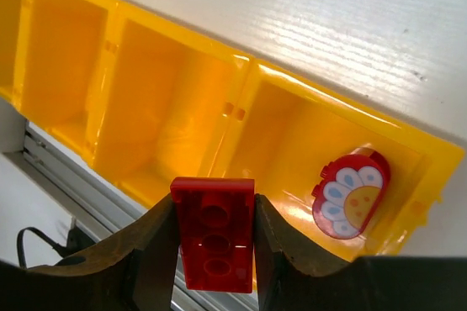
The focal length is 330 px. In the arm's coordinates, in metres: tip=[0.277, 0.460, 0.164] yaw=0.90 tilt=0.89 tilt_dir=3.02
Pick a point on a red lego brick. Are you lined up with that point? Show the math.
Red lego brick: at (215, 234)
Going straight down, the gripper lands at: (216, 202)
Gap right in the image: about 0.010 m
Gap up in the image: about -0.008 m
Image right, in the arm's axes = (cos(yaw), sin(yaw)) = (cos(0.90), sin(0.90)) = (0.622, 0.783)
Image up, in the arm's axes = (-sin(yaw), cos(yaw)) = (-0.783, 0.622)
Move = gap right * image right + gap up * image up = 0.010 * (0.622, 0.783) + (-0.008) * (-0.783, 0.622) = (0.012, 0.003) m
New position = tip + move = (0.277, 0.460) + (0.012, 0.003) = (0.289, 0.463) m
Length of the move = sqrt(0.012^2 + 0.003^2) = 0.012 m
Lined up (within 0.02 m)? 0.012 < 0.02, so yes
